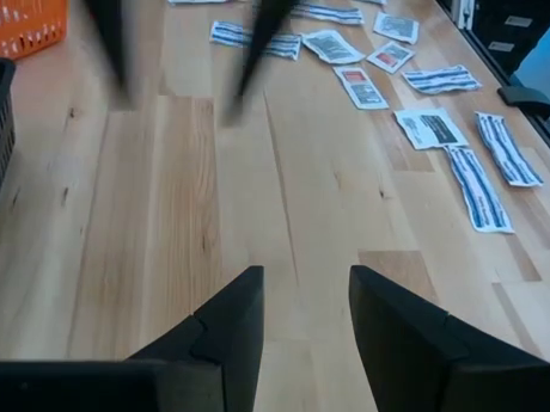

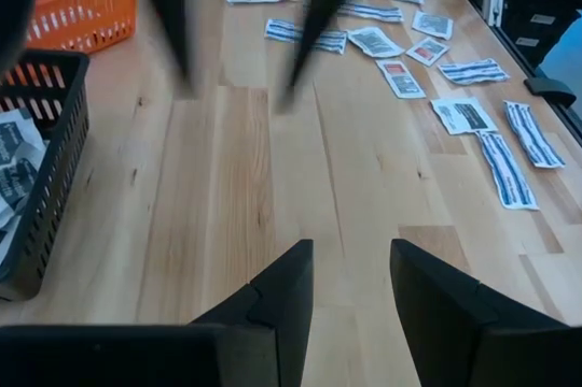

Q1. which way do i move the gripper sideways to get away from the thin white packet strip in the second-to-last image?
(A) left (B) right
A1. A

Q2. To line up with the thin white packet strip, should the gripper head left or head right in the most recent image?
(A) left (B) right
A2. B

